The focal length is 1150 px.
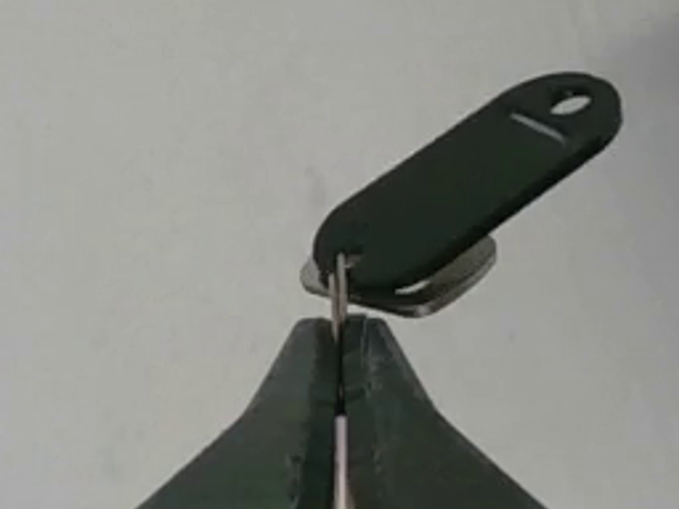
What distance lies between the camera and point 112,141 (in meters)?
0.350

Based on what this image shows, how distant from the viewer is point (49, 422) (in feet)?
1.362

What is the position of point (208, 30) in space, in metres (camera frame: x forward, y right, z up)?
(0.312, -0.036, 0.062)

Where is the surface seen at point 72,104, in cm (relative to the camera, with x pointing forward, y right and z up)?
(35.6, -8.3, 4.7)

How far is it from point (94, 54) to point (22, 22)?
0.110 feet

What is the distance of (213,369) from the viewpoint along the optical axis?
1.155ft

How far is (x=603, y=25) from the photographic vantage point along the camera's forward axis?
242mm

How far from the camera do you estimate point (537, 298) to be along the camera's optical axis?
27.3 centimetres

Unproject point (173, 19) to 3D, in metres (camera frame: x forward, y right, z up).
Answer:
(0.319, -0.046, 0.066)

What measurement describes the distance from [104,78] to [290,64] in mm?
74

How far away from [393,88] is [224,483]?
200 millimetres

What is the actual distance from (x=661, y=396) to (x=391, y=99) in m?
0.095

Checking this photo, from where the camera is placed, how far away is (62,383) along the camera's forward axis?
0.402m

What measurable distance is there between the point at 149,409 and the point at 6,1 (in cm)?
13.9

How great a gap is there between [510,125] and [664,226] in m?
0.096

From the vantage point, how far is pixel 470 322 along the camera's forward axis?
0.287 meters

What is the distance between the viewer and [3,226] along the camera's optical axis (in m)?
0.397

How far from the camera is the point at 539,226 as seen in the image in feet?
0.875
